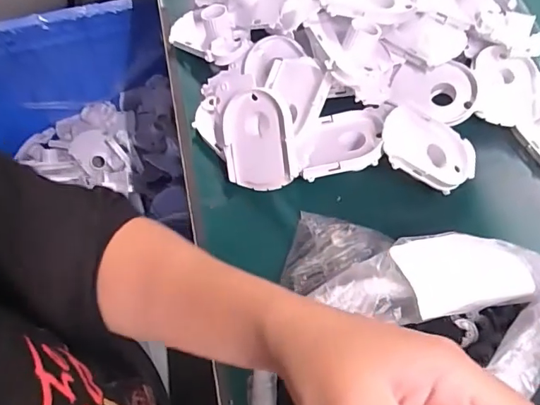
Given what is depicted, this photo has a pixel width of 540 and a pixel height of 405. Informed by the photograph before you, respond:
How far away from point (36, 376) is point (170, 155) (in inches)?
26.04

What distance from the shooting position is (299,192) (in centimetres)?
42.7

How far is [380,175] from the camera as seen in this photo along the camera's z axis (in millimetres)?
419

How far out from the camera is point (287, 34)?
45.0 cm

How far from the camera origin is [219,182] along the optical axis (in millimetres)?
440

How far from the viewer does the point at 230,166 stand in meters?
0.430

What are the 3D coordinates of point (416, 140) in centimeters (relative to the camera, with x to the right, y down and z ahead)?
(13.3, -5.7, 42.9)

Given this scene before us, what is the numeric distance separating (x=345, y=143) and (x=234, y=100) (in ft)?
0.354

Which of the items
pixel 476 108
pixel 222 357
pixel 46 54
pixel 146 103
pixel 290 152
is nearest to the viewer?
pixel 222 357

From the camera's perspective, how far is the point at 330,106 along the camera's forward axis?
45.0 centimetres

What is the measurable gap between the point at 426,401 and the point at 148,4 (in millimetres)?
721

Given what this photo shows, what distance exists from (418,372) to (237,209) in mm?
273

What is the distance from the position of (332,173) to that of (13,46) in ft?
1.931

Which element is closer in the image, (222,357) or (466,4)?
(222,357)

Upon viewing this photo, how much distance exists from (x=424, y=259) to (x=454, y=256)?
0.020m

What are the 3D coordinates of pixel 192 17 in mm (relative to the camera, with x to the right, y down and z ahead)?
(-85, -201, 516)

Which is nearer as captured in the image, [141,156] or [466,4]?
[466,4]

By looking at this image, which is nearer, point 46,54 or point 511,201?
point 511,201

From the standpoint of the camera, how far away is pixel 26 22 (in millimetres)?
705

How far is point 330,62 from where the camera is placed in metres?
0.397

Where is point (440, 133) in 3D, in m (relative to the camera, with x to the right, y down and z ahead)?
(0.158, -0.064, 0.439)

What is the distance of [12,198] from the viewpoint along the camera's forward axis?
0.883 ft

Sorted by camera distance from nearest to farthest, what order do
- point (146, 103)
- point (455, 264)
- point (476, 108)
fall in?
point (455, 264), point (476, 108), point (146, 103)
